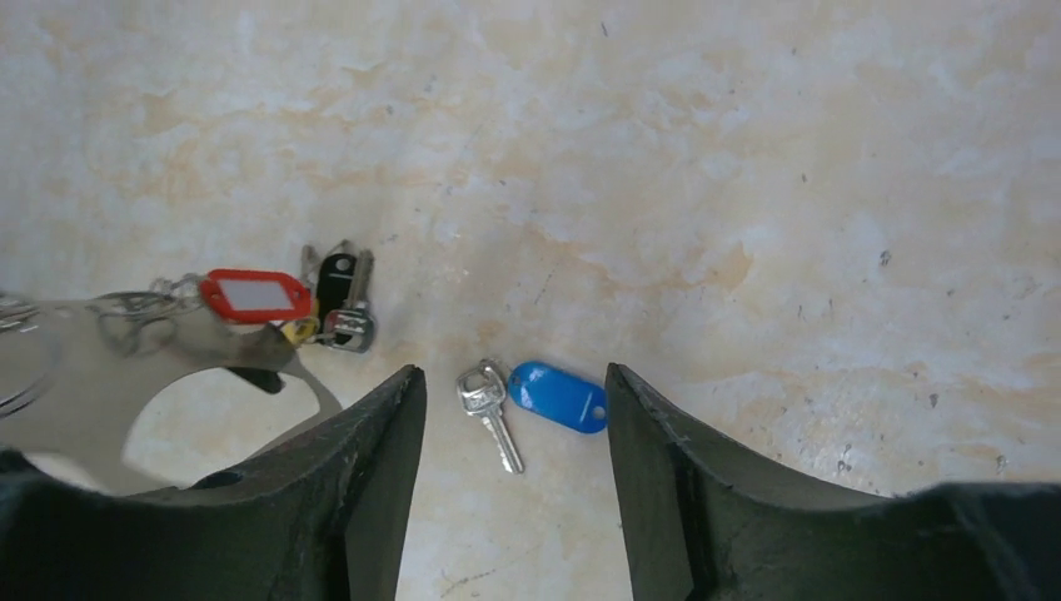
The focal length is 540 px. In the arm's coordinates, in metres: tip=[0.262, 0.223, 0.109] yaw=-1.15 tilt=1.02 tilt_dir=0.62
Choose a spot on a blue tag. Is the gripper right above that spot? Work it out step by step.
Blue tag: at (558, 396)
Where the gripper would land: (586, 375)
Gap right in the image ≈ -0.013 m
Gap up in the image ≈ -0.009 m
Image right, in the arm's axes = (cos(yaw), sin(yaw)) = (cos(-1.15), sin(-1.15)) = (0.408, -0.913)
Image up, in the arm's axes = (-sin(yaw), cos(yaw)) = (0.913, 0.408)
Move = gap right × image right + gap up × image up = -0.013 × (0.408, -0.913) + (-0.009) × (0.913, 0.408) = (-0.014, 0.008) m
Goal = tip + move = (0.262, 0.223) + (-0.014, 0.008) = (0.248, 0.231) m
Distance to move = √((-0.014)² + 0.008²) = 0.016 m
Lined up (within 0.02 m)? 0.016 < 0.02, so yes
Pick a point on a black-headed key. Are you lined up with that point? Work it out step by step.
Black-headed key: at (337, 279)
Where the gripper would land: (586, 375)
Gap right in the image ≈ -0.129 m
Gap up in the image ≈ 0.048 m
Image right, in the arm's axes = (cos(yaw), sin(yaw)) = (cos(-1.15), sin(-1.15)) = (0.408, -0.913)
Image up, in the arm's axes = (-sin(yaw), cos(yaw)) = (0.913, 0.408)
Move = gap right × image right + gap up × image up = -0.129 × (0.408, -0.913) + 0.048 × (0.913, 0.408) = (-0.009, 0.137) m
Goal = tip + move = (0.262, 0.223) + (-0.009, 0.137) = (0.253, 0.360) m
Distance to move = √((-0.009)² + 0.137²) = 0.137 m
Lined up (within 0.02 m)? 0.137 ≥ 0.02, so no
